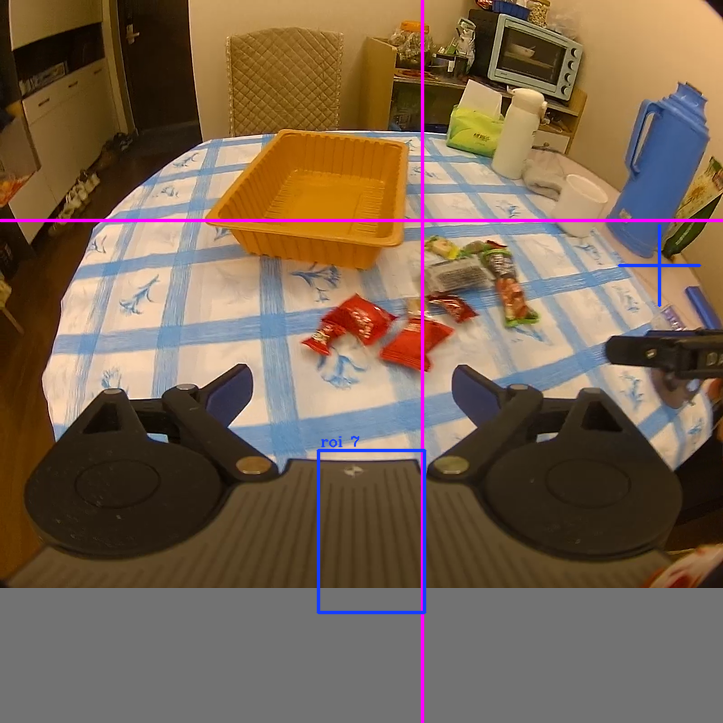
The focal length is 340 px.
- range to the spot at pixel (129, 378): 27.3 centimeters
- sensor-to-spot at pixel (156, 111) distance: 241.1 centimeters
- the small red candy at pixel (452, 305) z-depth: 34.3 centimeters
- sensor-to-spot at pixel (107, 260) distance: 38.0 centimeters
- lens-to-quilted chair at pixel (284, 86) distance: 107.4 centimeters
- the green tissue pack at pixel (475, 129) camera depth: 62.6 centimeters
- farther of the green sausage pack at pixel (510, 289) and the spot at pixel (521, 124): the spot at pixel (521, 124)
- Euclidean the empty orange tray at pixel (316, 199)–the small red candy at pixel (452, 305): 26.3 centimeters
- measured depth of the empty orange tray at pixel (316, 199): 48.9 centimeters
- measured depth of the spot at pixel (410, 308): 34.5 centimeters
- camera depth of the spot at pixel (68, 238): 149.3 centimeters
